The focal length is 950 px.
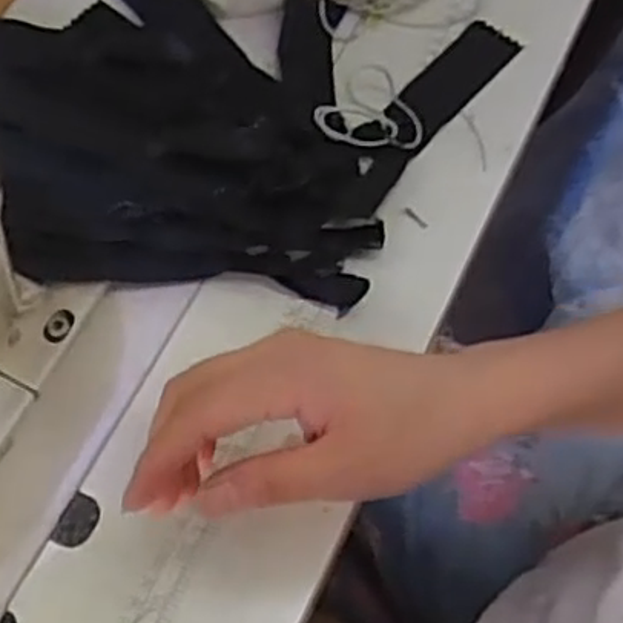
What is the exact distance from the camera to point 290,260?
46.9 cm

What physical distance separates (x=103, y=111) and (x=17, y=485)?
0.205 meters

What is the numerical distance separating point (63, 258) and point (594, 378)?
24.5cm

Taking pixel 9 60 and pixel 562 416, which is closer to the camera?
pixel 562 416

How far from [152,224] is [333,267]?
92mm

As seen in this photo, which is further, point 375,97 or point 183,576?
point 375,97

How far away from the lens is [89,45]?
20.67 inches

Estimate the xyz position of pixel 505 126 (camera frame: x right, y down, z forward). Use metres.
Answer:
(0.105, -0.101, 0.540)

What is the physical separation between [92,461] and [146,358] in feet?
0.191

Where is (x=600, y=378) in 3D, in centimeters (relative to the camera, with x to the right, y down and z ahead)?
(11.3, 2.6, 39.2)

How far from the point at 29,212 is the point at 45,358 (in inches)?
2.92

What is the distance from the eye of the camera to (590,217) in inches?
27.26

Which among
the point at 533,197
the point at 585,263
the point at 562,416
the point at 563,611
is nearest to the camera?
the point at 562,416

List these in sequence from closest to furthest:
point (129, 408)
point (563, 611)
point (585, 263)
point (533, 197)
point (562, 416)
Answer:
1. point (562, 416)
2. point (129, 408)
3. point (563, 611)
4. point (585, 263)
5. point (533, 197)

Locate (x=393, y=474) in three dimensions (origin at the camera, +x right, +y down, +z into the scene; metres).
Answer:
(0.030, 0.062, 0.365)

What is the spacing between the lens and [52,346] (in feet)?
1.447

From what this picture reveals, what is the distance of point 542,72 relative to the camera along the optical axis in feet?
1.830

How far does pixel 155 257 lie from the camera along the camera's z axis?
46.7 centimetres

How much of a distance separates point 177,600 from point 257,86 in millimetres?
277

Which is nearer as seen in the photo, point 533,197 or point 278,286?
point 278,286

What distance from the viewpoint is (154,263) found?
467mm

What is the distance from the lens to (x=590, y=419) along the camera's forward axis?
39.5 centimetres

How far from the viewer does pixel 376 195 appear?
0.512 m
